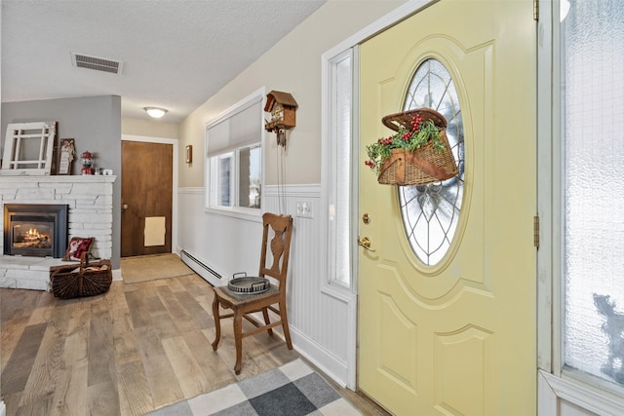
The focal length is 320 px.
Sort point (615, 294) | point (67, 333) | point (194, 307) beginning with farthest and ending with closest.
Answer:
point (194, 307) > point (67, 333) > point (615, 294)

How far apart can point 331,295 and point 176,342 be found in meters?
1.37

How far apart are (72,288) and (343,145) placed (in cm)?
342

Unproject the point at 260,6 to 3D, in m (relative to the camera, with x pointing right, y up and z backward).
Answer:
(-0.35, 1.40, -2.22)

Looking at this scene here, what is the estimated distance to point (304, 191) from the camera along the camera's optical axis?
92.8 inches

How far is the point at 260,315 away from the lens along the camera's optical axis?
9.82 ft

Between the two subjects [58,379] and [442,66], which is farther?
[58,379]

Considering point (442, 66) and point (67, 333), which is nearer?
point (442, 66)

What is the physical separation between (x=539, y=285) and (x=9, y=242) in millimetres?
5806

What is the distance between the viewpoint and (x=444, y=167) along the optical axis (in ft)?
4.29

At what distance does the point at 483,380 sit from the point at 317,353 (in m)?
1.19

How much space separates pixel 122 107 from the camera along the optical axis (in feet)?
15.9

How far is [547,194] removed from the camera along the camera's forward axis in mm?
1100

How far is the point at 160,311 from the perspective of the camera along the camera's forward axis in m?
3.21

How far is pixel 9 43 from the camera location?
2734 millimetres

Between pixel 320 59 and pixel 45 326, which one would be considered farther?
pixel 45 326

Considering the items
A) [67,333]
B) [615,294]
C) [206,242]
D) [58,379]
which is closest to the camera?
[615,294]

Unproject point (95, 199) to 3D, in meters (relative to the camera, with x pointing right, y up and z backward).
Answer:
(-2.85, 0.12, -4.22)

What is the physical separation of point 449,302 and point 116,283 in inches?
167

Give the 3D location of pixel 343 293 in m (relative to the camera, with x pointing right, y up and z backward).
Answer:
(0.20, -0.54, -2.01)

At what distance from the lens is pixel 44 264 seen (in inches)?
154

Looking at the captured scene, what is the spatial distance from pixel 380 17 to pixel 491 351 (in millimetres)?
1689

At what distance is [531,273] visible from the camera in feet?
3.74
